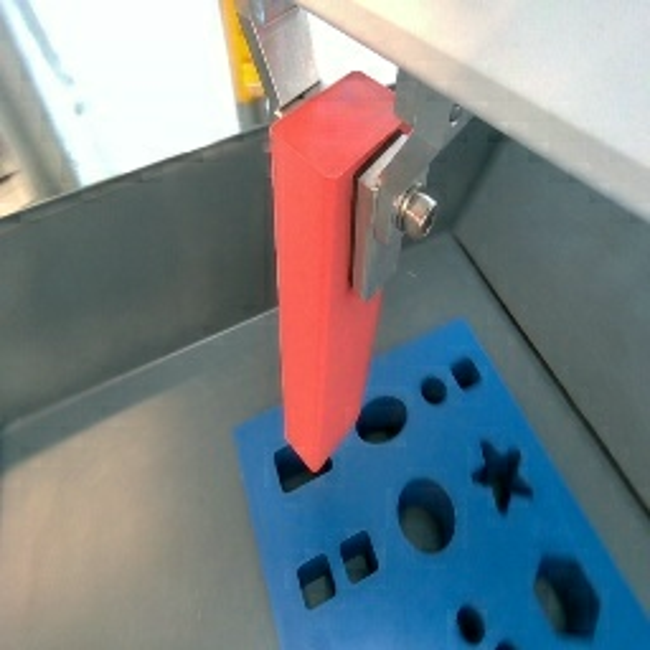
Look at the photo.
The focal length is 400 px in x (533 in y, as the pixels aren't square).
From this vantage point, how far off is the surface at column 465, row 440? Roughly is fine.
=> approximately 32 cm
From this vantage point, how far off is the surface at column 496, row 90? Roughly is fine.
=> approximately 7 cm
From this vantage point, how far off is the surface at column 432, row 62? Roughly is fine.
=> approximately 8 cm
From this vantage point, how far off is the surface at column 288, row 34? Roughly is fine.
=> approximately 12 cm
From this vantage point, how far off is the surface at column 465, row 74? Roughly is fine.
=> approximately 7 cm
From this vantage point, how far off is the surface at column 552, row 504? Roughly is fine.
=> approximately 29 cm
